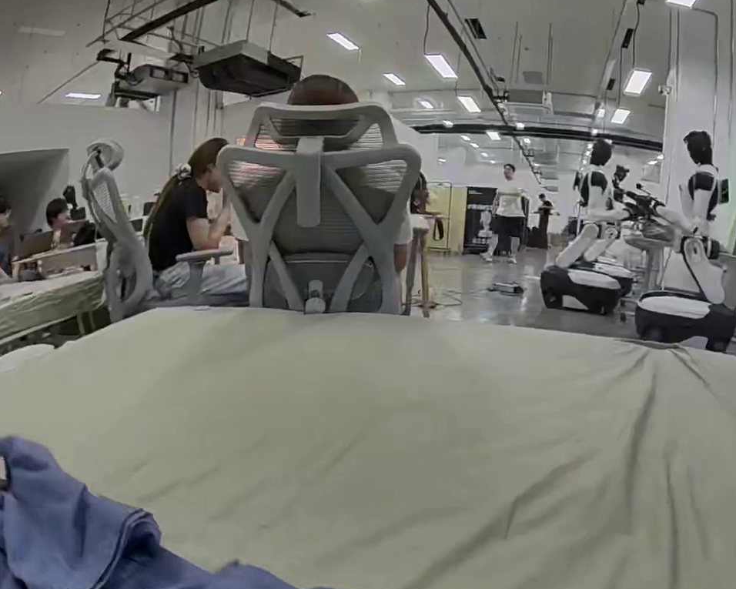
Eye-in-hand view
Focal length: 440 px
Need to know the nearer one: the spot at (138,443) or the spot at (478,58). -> the spot at (138,443)
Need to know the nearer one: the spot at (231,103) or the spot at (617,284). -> the spot at (617,284)
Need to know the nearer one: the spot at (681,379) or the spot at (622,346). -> the spot at (681,379)
